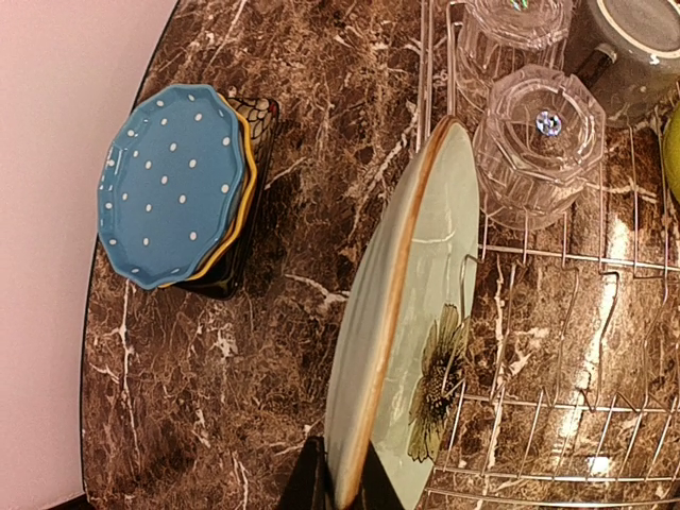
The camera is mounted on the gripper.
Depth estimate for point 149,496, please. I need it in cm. Looks like 37.2cm.
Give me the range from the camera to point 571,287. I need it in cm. Somewhere near 23.9cm.
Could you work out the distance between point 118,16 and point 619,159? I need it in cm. 60.4cm or so.
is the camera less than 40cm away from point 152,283 yes
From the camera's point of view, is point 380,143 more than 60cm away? no
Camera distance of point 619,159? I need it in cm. That's 22.7cm.
